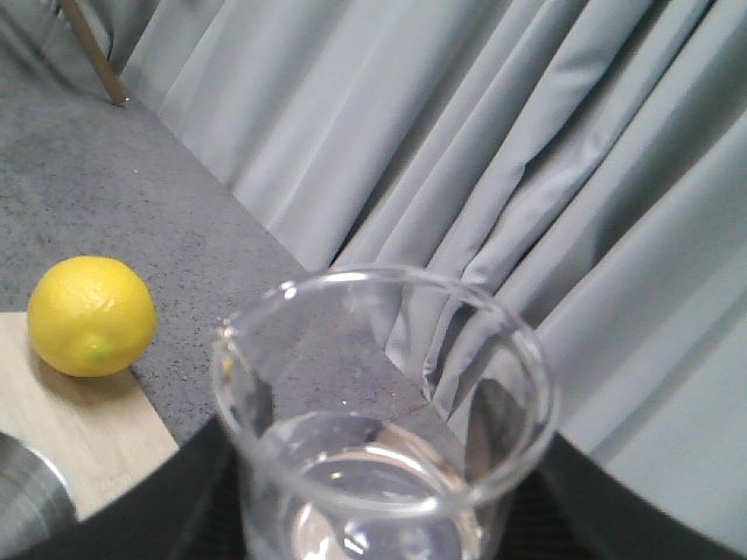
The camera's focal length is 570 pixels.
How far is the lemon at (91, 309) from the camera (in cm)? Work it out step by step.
Physical size ≈ 6.9 cm
Edges: (91, 256), (91, 376)
Size in the image = 376 − 256 = 120 px
Depth = focal length × physical size / size in the image = 570 × 6.9 / 120 = 32.8 cm
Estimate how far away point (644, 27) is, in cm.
51.7
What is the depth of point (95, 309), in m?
0.300
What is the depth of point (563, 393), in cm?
55.5
